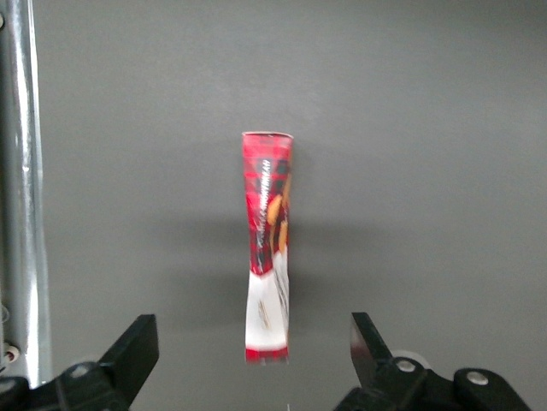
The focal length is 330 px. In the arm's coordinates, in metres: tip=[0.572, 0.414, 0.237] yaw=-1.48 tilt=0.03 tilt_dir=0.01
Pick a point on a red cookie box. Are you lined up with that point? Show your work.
Red cookie box: at (269, 231)
Spot straight below the gripper: (260, 249)
Offset right in the image ≈ 0.008 m
Offset up in the image ≈ 0.015 m
Image right, in the arm's axes = (cos(yaw), sin(yaw)) = (cos(-1.48), sin(-1.48)) = (0.091, -0.996)
Image up, in the arm's axes = (-sin(yaw), cos(yaw)) = (0.996, 0.091)
Move = offset right × image right + offset up × image up = 0.008 × (0.091, -0.996) + 0.015 × (0.996, 0.091) = (0.016, -0.007) m
Goal = tip + move = (0.572, 0.414) + (0.016, -0.007) = (0.588, 0.407) m
Distance to move = √(0.016² + (-0.007)²) = 0.017 m
Lined up (within 0.02 m)? 0.017 < 0.02, so yes
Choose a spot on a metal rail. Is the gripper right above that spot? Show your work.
Metal rail: at (22, 189)
Spot straight below the gripper: (260, 249)
Offset right in the image ≈ -0.277 m
Offset up in the image ≈ 0.048 m
Image right, in the arm's axes = (cos(yaw), sin(yaw)) = (cos(-1.48), sin(-1.48)) = (0.091, -0.996)
Image up, in the arm's axes = (-sin(yaw), cos(yaw)) = (0.996, 0.091)
Move = offset right × image right + offset up × image up = -0.277 × (0.091, -0.996) + 0.048 × (0.996, 0.091) = (0.023, 0.280) m
Goal = tip + move = (0.572, 0.414) + (0.023, 0.280) = (0.595, 0.694) m
Distance to move = √(0.023² + 0.280²) = 0.281 m
Lined up (within 0.02 m)? 0.281 ≥ 0.02, so no
